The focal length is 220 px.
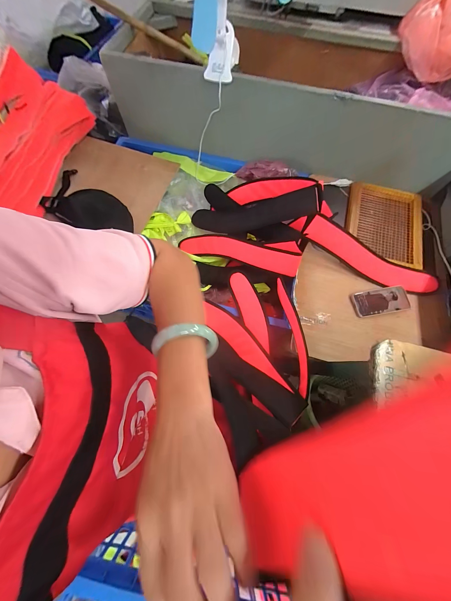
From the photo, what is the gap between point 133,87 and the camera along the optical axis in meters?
0.732

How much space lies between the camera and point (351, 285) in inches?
26.62

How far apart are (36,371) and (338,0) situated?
1.074 meters

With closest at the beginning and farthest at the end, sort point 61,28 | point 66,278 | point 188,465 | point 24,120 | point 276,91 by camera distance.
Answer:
1. point 188,465
2. point 66,278
3. point 276,91
4. point 24,120
5. point 61,28

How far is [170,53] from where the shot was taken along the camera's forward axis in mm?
742

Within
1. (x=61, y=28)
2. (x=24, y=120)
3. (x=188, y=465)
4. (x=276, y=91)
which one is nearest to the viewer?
(x=188, y=465)

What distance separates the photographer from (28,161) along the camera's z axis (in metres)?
0.711

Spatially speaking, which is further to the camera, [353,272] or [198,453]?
[353,272]

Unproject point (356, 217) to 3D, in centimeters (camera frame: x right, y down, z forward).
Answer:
(45.1, -28.8, 75.5)

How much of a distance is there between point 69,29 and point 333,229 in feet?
5.005

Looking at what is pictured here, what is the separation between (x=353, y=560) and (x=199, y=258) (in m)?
0.760

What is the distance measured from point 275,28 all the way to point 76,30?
0.973 meters

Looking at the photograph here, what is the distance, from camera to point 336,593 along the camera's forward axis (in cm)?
10.9

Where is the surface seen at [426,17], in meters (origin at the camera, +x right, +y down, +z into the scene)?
(0.628, -0.886, 0.687)

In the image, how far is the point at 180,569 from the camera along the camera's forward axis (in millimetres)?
135

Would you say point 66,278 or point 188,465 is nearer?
point 188,465

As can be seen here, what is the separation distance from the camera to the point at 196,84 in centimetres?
67.3

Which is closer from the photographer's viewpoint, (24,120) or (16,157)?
(16,157)

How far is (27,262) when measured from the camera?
0.179 m

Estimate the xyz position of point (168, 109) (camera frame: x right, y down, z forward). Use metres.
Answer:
(-0.201, -0.675, 0.775)

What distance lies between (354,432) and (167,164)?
980 millimetres

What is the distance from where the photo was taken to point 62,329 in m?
0.229

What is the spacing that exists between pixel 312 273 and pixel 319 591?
0.668 m
